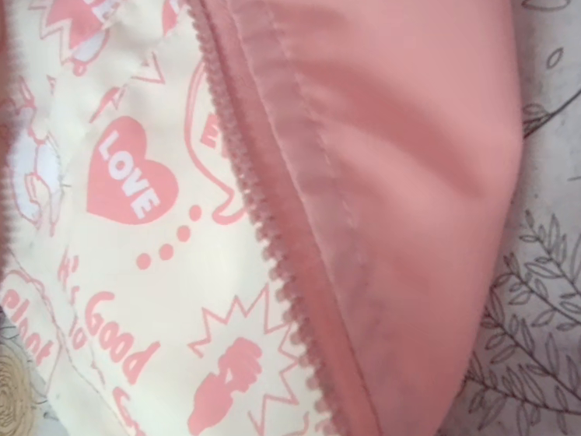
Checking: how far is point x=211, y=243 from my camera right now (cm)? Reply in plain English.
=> The range from the camera to point x=211, y=243 is 13.7 centimetres.
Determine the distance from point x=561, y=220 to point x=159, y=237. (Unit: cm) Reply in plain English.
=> The direct distance between point x=561, y=220 and point x=159, y=237 works out to 10.0 centimetres.
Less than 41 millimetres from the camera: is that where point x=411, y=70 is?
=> Nope
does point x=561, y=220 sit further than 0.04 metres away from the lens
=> Yep
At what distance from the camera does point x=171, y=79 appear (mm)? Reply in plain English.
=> The distance from the camera to point x=171, y=79 is 147 millimetres.
